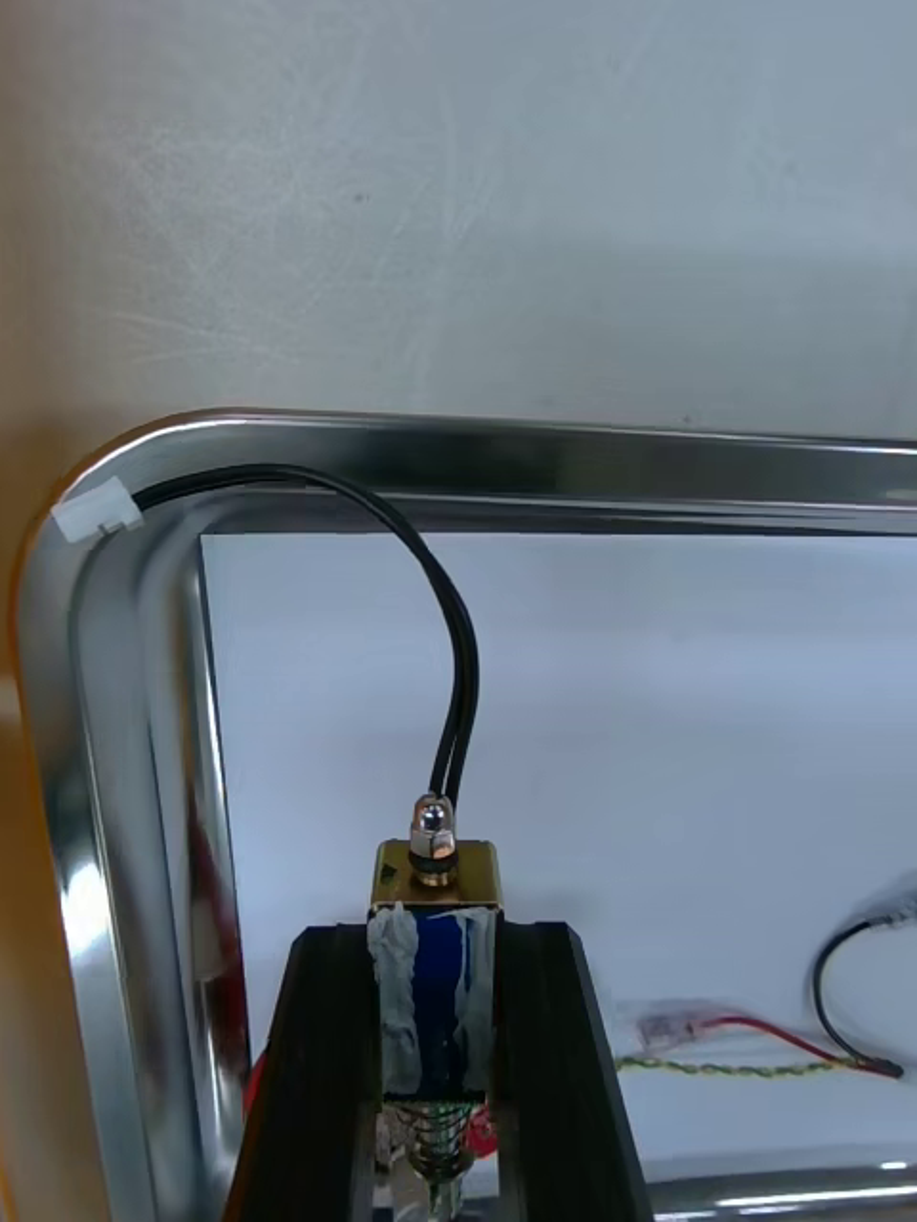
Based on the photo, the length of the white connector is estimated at 1.2 centimetres.
